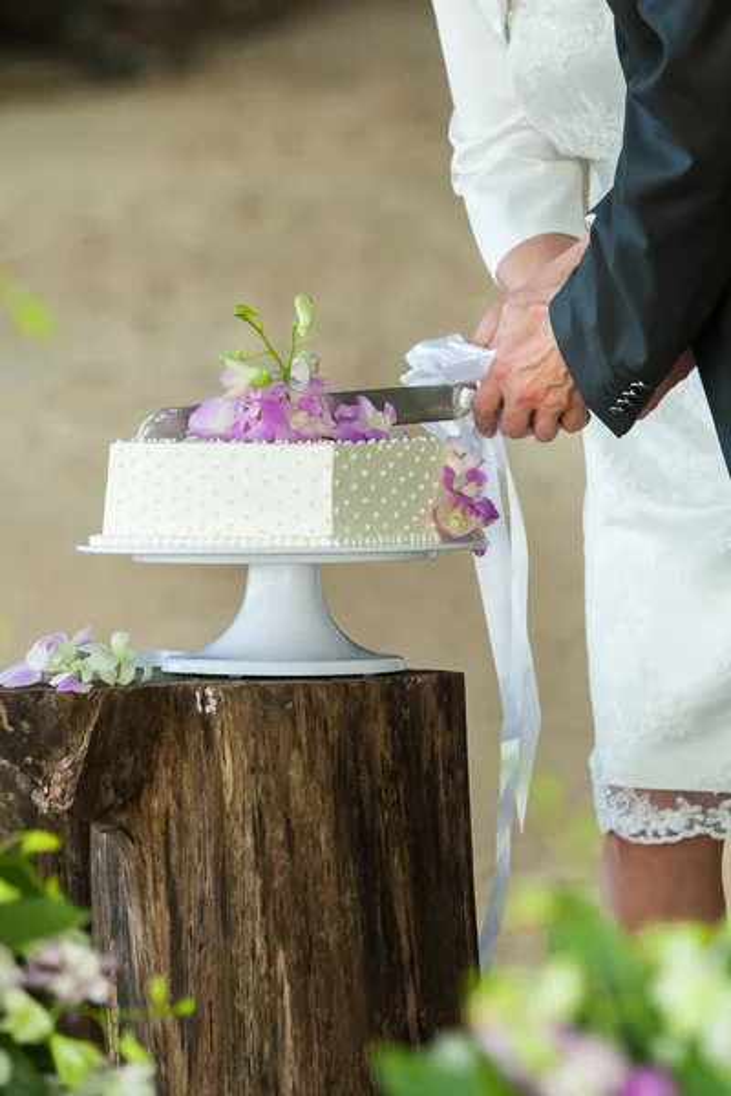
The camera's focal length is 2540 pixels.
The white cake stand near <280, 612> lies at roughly 194 centimeters from the camera.
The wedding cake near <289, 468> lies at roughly 188 centimeters from the camera.
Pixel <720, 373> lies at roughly 171 centimeters from the camera.
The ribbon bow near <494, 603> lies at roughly 203 centimeters from the camera.
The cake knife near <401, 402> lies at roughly 193 centimeters from the camera.
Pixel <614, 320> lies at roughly 172 centimeters from the camera.
